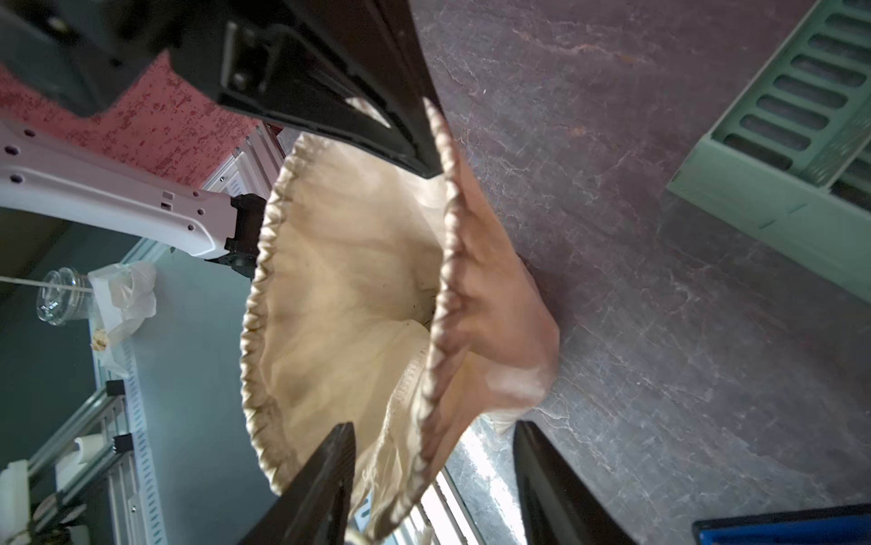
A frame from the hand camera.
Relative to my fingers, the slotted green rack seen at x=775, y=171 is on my right.
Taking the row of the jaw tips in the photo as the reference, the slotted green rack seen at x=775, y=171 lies above it.
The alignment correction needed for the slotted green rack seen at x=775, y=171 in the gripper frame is 0.26 m right and 0.04 m up.
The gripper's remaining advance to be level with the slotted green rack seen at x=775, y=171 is 0.18 m.
